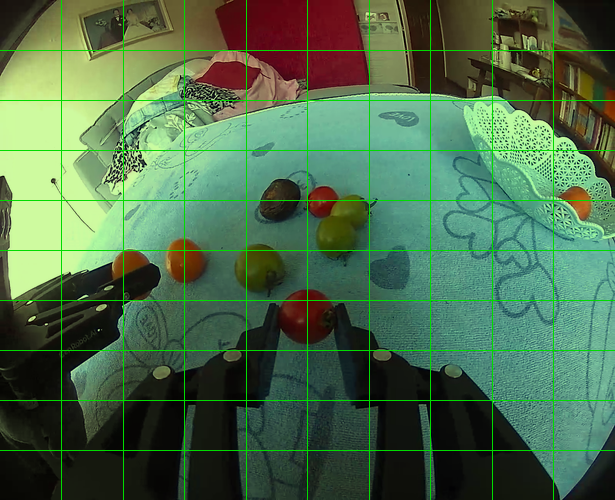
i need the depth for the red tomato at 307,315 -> 10.7 centimeters
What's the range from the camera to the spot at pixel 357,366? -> 7.1 centimeters
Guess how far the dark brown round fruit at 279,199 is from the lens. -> 20.0 centimeters
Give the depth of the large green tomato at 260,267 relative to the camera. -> 15.6 centimeters
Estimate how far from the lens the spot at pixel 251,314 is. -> 16.4 centimeters
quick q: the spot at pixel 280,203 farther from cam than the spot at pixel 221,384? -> yes
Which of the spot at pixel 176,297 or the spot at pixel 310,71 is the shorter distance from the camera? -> the spot at pixel 176,297
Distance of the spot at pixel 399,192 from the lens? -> 20.3 centimeters
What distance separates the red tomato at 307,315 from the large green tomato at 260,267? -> 6.1 centimeters
